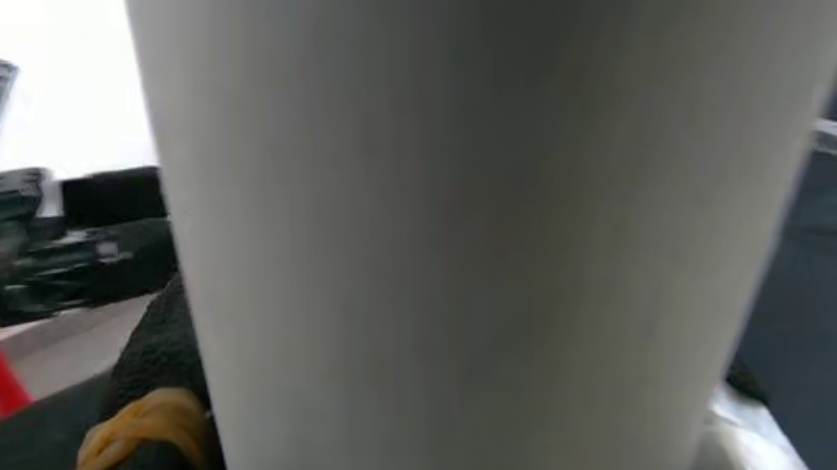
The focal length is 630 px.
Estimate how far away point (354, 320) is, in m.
0.05
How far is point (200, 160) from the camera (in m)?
0.05
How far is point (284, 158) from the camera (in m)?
0.05
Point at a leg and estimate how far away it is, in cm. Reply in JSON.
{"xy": [465, 148], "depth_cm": 4.5}
